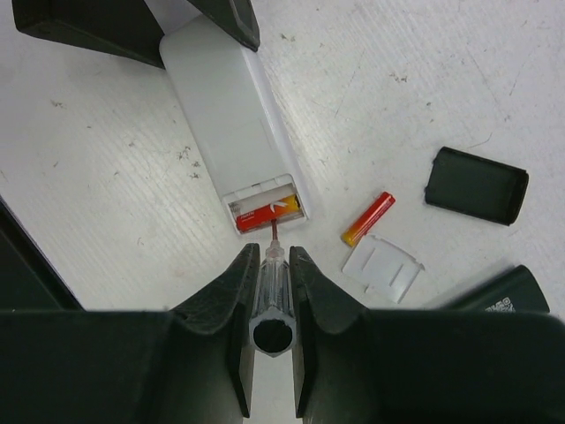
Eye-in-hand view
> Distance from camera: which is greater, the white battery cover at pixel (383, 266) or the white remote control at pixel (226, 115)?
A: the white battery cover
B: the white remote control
A: the white battery cover
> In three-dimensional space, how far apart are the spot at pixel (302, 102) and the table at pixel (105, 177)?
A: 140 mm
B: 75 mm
A: 140 mm
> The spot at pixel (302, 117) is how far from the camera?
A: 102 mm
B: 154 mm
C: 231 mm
C: 231 mm
